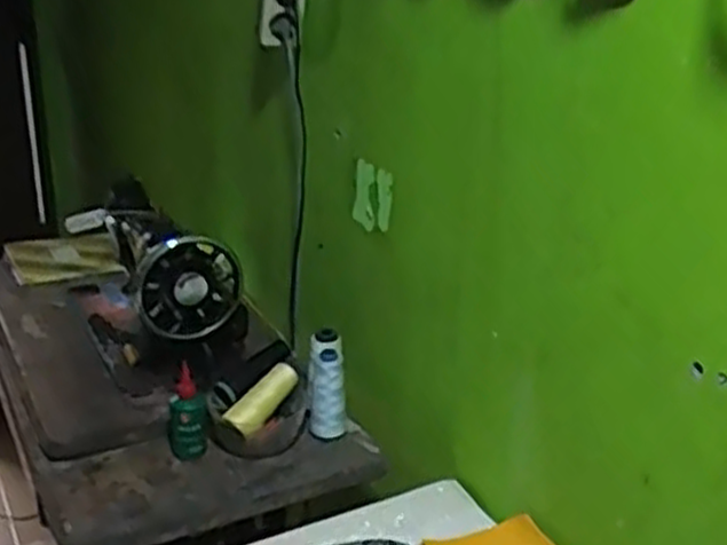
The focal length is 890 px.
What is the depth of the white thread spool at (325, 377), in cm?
113.3
